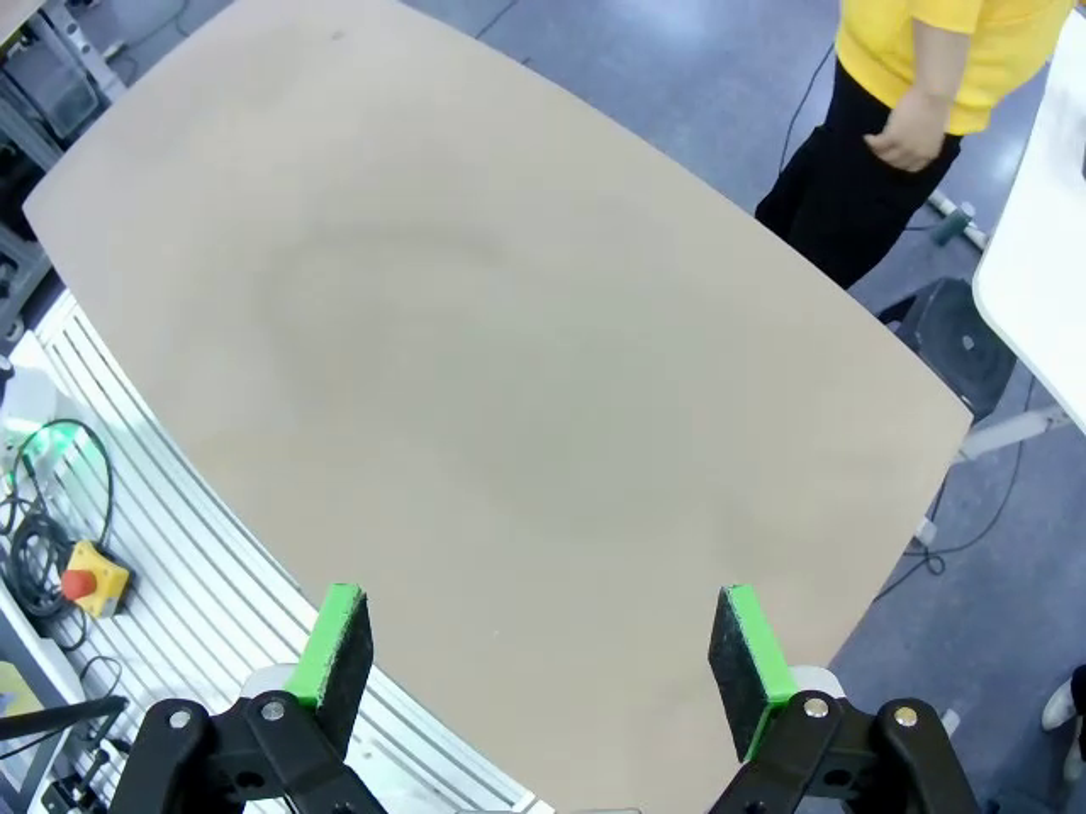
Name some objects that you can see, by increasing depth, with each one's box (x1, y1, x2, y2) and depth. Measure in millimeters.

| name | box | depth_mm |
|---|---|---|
| white table | [972, 14, 1086, 443] | 628 |
| white table | [12, 293, 553, 814] | 660 |
| black coiled cable | [0, 419, 115, 651] | 670 |
| black chair | [877, 278, 1016, 421] | 1096 |

